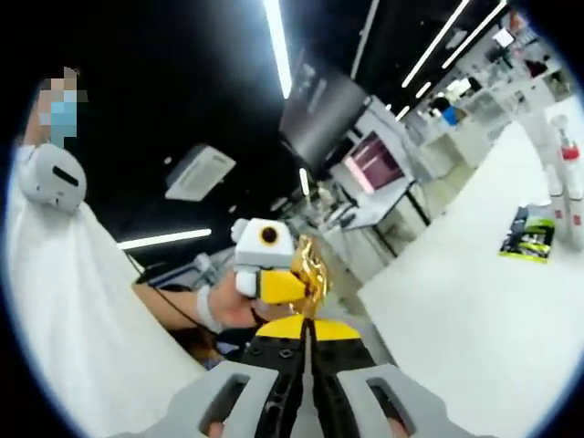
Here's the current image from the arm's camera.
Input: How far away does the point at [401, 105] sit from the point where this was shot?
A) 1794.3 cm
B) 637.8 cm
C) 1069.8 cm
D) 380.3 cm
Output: D
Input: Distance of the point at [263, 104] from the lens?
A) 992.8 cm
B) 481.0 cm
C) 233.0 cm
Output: C
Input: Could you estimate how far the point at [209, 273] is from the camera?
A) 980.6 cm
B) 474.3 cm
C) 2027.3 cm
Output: B
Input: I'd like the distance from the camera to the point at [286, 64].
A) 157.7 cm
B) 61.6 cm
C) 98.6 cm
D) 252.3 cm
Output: A
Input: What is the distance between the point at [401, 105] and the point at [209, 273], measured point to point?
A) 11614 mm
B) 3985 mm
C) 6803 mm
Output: C
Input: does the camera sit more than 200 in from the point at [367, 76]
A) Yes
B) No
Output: B
